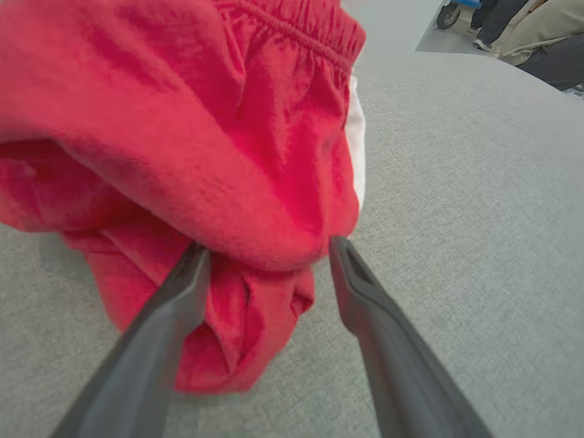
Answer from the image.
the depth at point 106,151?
around 7.1 centimeters

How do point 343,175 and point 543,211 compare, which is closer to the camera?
point 343,175

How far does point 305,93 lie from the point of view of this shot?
around 12.5 centimeters

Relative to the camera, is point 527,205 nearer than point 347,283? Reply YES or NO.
NO

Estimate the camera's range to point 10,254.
around 12.9 centimeters

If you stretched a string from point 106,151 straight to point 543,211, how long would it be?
around 31.2 centimeters

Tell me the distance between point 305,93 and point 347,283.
around 8.0 centimeters

